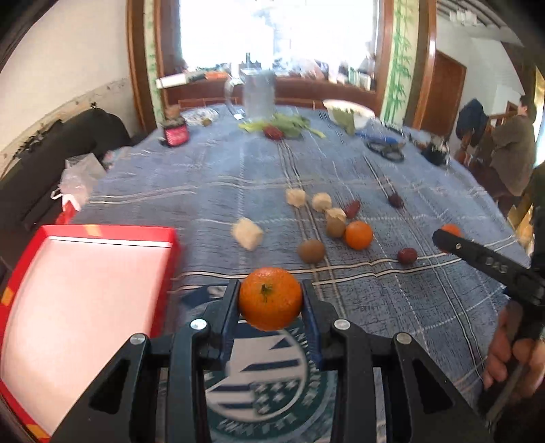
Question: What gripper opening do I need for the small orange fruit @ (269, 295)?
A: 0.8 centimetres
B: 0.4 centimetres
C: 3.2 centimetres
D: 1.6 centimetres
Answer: C

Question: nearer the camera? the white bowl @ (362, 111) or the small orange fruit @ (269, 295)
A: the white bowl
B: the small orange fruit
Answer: B

